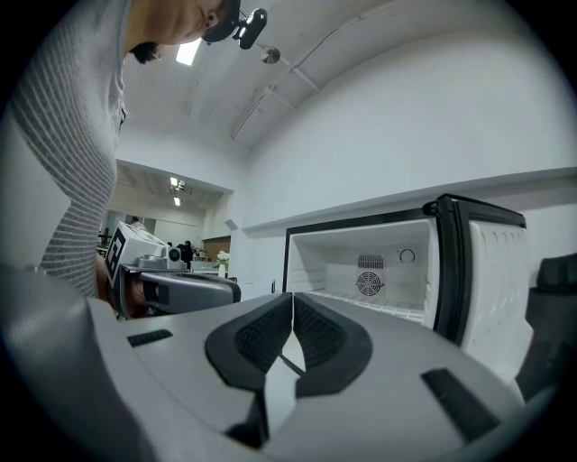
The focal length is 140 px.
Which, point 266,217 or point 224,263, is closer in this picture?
point 224,263

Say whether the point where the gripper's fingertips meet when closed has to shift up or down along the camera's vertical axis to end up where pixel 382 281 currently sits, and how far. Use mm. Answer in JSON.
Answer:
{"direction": "down", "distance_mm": 119}

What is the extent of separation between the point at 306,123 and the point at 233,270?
2.419 m

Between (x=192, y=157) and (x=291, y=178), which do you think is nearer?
(x=291, y=178)

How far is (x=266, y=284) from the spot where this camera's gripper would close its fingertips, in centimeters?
157.5

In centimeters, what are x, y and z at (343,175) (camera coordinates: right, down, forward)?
(38.7, -37.8, 90.8)

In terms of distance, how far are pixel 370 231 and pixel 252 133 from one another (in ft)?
9.033

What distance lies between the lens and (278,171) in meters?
1.603

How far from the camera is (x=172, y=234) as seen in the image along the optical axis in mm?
4481

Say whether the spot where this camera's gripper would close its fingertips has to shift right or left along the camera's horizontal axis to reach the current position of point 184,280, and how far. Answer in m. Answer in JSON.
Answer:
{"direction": "left", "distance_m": 0.087}

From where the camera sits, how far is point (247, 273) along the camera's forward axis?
212.2 cm

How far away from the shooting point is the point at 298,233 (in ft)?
1.363

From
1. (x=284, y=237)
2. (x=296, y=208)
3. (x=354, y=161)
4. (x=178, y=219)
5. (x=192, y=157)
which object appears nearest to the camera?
(x=354, y=161)

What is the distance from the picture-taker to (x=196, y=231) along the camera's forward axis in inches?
203.03

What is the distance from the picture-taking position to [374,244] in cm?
38.8

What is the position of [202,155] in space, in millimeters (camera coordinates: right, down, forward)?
(-1499, -1233, 1921)

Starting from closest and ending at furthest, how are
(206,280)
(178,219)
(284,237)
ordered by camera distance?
1. (206,280)
2. (284,237)
3. (178,219)

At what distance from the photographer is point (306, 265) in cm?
46.0

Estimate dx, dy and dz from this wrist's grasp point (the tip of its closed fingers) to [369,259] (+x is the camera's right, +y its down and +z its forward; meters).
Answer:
(0.275, 0.054, 0.312)

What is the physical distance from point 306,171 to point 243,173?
5.618ft

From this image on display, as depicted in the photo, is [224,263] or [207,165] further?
[207,165]

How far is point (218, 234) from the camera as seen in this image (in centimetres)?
369.0

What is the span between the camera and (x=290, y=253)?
1.403 feet

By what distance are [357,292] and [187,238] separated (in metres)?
6.336

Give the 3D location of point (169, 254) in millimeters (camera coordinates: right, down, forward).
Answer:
(-161, 35, 145)

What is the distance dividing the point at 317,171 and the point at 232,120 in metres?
2.264

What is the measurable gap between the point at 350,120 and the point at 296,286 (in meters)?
1.274
